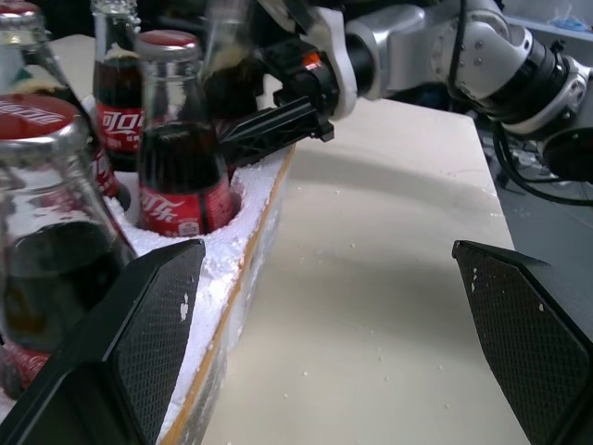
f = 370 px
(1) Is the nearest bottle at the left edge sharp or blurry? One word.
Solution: Blurry
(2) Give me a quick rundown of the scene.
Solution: Several glass bottles of dark soda with red labels and red caps stand in a white foam holder on the left of a pale tabletop. Another robot arm reaches in from the upper right toward the bottles. Two black gripper fingers frame the bottom of the view.
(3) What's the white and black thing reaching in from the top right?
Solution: It's a robot arm with a black gripper on its end.
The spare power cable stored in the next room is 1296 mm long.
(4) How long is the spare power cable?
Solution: The spare power cable is 1296 mm long.
(5) distance from camera to the surface at column 532, row 121 in cm? Just the number.
Solution: 28.3
